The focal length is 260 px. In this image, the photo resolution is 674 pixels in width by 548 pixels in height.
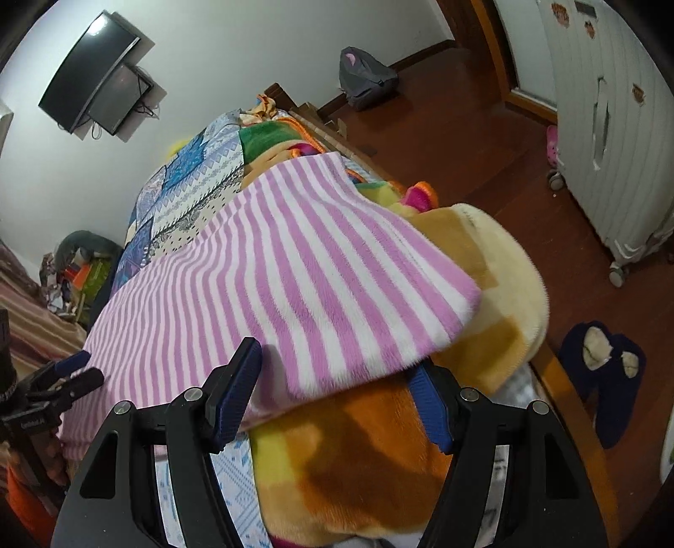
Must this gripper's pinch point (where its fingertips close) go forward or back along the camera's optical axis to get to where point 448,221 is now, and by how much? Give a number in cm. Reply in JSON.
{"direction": "forward", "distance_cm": 2.4}

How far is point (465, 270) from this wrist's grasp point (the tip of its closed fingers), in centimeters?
8.6

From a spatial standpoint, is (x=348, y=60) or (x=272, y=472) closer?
(x=272, y=472)

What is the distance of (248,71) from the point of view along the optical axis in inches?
43.84

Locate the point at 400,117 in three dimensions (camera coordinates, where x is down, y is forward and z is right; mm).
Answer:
(-756, 1016, 337)

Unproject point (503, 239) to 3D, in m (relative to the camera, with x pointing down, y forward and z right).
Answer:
(-0.026, 0.142, 0.114)

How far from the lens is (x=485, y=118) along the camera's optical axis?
2.456ft

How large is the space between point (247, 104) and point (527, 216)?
5.093ft

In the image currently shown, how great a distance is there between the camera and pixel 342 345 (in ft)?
0.355

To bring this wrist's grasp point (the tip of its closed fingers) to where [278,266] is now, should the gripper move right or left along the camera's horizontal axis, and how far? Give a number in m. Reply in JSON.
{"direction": "left", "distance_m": 0.031}

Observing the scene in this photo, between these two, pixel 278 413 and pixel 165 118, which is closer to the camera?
pixel 278 413

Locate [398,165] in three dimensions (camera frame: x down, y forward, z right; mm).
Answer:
(-425, 878, 259)

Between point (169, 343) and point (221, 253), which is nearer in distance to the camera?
point (169, 343)

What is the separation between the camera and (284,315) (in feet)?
0.425

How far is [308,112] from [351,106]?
252mm

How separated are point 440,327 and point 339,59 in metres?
1.808

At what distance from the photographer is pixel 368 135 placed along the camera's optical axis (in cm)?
107.2

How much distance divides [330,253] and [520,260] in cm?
11.9

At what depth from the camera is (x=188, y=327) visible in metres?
0.162

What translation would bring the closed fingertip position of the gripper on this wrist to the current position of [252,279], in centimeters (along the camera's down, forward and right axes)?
(-3.6, 2.6, -4.8)

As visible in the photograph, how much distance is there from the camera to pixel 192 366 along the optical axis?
0.139m

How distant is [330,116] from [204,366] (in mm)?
1639

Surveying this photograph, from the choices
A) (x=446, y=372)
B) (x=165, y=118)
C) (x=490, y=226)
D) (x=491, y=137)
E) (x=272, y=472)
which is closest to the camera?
(x=446, y=372)

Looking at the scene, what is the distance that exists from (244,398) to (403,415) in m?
0.072

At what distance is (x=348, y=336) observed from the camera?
109 millimetres

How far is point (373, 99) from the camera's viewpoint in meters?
1.147

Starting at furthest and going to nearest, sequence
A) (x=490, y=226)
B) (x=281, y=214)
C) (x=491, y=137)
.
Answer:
(x=491, y=137), (x=281, y=214), (x=490, y=226)
